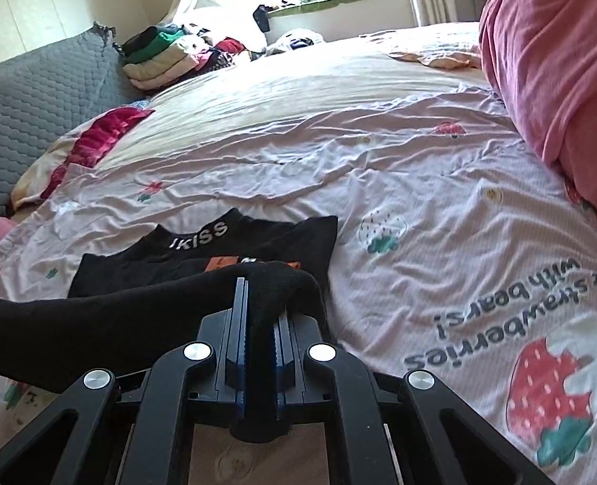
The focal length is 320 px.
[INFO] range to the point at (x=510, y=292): 25.6 cm.
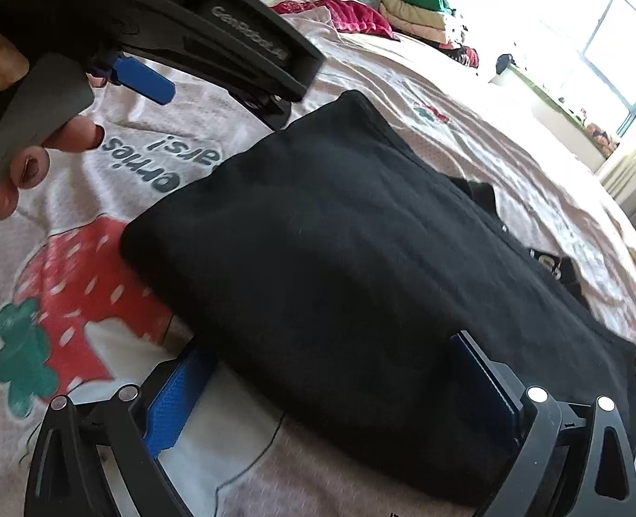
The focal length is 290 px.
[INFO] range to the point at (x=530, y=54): 166.1 cm.
